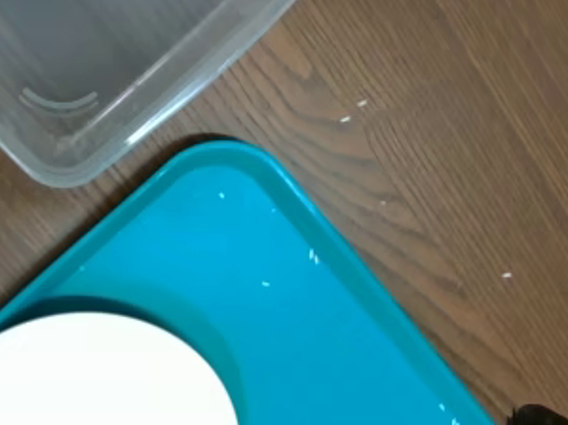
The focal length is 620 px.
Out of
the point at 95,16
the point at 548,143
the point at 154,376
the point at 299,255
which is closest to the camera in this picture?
the point at 95,16

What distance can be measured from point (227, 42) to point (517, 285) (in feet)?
0.862

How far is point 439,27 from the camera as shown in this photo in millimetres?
395

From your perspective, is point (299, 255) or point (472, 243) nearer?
point (299, 255)

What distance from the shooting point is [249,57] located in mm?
355

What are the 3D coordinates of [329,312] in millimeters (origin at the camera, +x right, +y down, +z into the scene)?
(27, 63, 395)

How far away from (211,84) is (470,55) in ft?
0.558

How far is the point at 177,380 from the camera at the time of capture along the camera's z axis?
35.7 cm

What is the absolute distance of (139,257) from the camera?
0.346 m

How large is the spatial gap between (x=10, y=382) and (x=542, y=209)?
35.9 cm

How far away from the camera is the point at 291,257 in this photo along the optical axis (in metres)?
0.379

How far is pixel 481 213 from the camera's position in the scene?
0.427 m

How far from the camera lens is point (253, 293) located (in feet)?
1.228

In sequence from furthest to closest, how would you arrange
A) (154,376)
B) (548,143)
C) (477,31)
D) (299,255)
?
(548,143) > (477,31) > (299,255) > (154,376)

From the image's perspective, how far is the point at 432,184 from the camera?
0.410m

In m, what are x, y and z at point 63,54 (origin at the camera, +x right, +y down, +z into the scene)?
(-0.117, -0.084, 0.315)

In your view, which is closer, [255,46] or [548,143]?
[255,46]

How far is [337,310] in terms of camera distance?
1.300 feet

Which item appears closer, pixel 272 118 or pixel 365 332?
pixel 272 118

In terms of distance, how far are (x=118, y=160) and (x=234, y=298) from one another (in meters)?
0.108

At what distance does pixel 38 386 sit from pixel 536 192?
0.344 metres

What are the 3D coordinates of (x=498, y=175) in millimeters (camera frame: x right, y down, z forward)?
(140, -25, 427)

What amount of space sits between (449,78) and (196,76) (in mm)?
166
